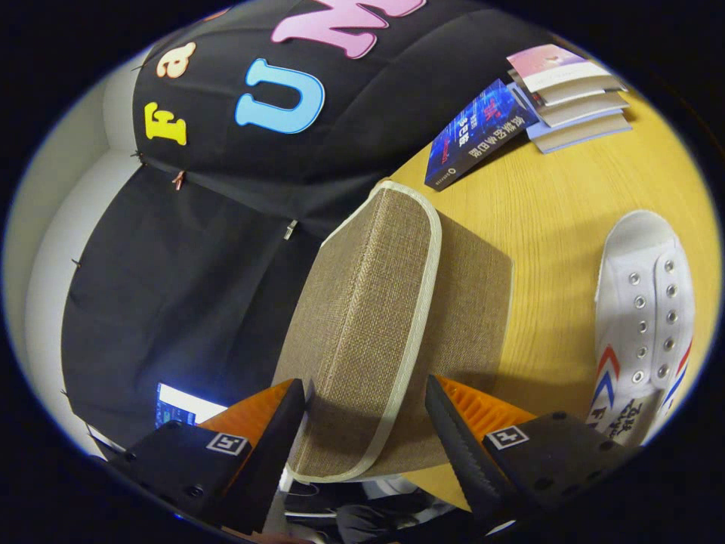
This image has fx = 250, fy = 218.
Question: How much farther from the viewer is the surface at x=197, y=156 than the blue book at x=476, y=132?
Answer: About 21.9 in

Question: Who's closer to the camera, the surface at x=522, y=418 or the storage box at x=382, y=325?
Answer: The surface at x=522, y=418

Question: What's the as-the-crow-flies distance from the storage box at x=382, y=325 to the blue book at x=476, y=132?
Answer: About 14.2 in

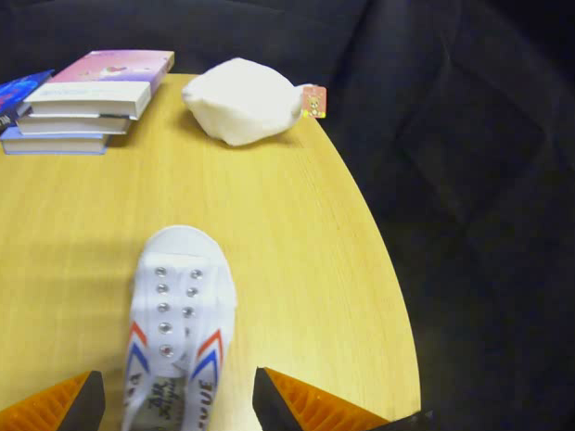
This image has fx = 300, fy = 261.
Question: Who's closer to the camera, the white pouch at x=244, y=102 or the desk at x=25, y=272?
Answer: The desk

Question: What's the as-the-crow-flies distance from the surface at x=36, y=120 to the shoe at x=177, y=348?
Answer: About 14.9 in

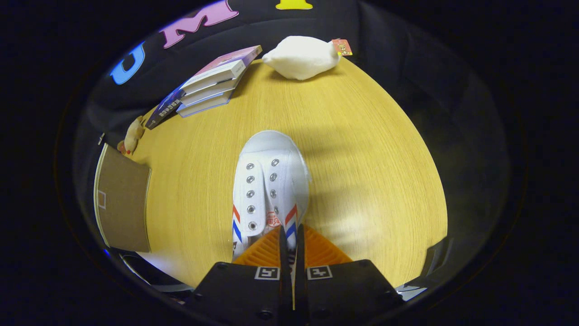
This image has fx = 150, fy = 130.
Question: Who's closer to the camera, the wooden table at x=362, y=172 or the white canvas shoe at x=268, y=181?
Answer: The white canvas shoe

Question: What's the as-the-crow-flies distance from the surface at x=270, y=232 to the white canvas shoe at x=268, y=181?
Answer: About 2.4 in

